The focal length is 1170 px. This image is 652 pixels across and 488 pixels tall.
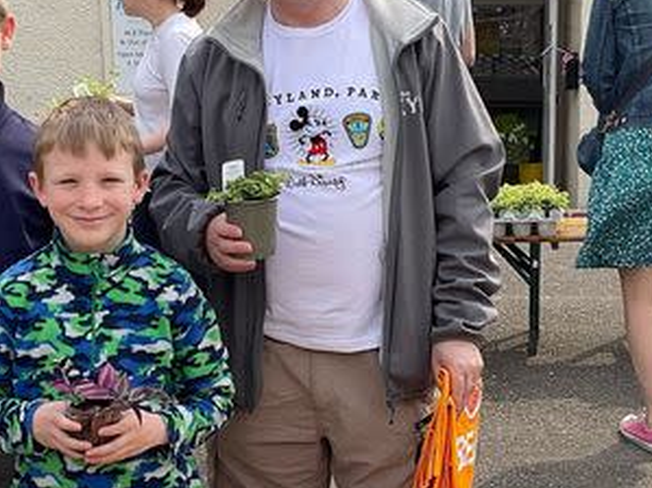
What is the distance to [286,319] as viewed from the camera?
8.83 feet

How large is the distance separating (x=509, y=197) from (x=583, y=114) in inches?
212

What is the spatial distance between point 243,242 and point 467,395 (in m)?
0.58

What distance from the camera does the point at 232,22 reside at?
2.66 meters

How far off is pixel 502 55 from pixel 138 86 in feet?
25.1

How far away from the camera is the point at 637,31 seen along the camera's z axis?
4457 mm

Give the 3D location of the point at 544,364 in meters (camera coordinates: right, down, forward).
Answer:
(1.14, 0.63, 6.09)

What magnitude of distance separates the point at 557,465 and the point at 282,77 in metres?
2.70

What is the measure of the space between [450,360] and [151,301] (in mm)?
647

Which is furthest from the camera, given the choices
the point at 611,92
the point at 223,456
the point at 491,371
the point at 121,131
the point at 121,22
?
the point at 121,22

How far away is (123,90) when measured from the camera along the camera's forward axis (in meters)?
10.2

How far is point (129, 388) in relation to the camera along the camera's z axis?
2188 mm

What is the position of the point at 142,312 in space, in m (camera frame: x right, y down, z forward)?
(-0.37, 0.14, 2.39)

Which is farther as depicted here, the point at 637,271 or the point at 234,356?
the point at 637,271

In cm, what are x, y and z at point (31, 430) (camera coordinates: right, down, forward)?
(-55, 35, 225)

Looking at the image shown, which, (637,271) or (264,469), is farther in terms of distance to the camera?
(637,271)

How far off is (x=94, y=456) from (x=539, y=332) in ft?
15.6

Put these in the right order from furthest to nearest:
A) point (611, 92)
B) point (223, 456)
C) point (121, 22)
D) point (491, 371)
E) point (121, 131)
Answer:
point (121, 22), point (491, 371), point (611, 92), point (223, 456), point (121, 131)

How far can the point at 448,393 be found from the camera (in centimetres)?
248

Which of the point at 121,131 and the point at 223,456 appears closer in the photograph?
the point at 121,131

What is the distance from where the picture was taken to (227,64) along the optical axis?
2.65 meters

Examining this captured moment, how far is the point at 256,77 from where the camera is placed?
2607mm

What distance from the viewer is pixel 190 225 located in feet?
8.32
